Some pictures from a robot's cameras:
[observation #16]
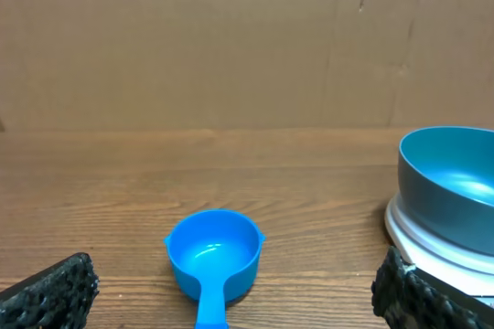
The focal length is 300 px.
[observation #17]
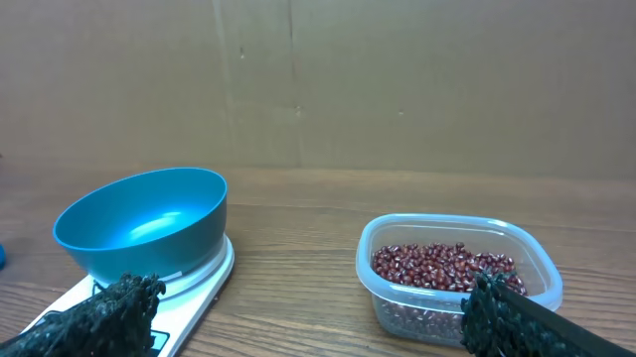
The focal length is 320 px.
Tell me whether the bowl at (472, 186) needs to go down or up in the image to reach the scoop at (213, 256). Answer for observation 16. Down.
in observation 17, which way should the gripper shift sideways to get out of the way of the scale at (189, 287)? Right.
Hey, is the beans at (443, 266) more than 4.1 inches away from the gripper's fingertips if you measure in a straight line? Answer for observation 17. Yes.
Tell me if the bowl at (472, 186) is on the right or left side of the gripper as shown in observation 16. Right.
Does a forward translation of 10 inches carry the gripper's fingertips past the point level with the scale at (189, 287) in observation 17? Yes.
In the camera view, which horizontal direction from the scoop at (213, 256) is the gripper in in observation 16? Right.
